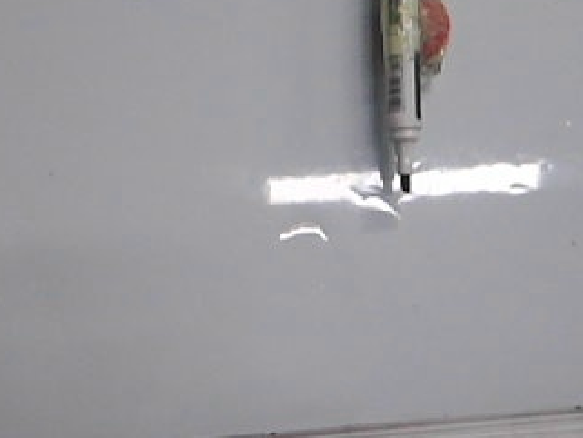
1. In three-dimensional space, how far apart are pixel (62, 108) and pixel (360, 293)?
Around 14.6 cm, point to point.
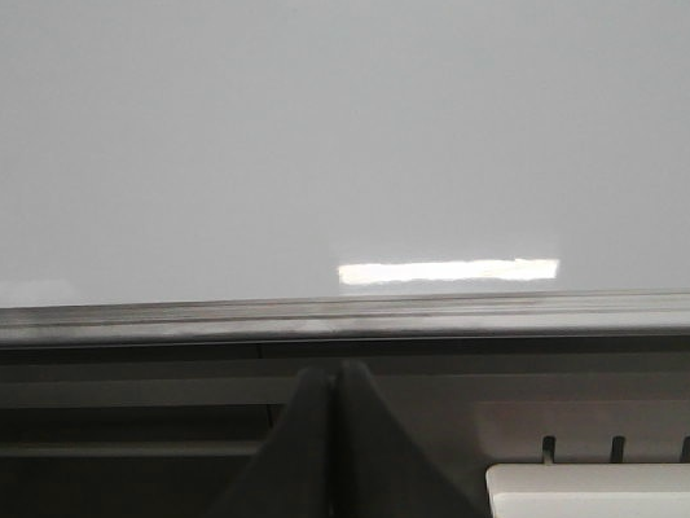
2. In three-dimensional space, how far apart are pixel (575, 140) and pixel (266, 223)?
Around 15.9 cm, point to point.
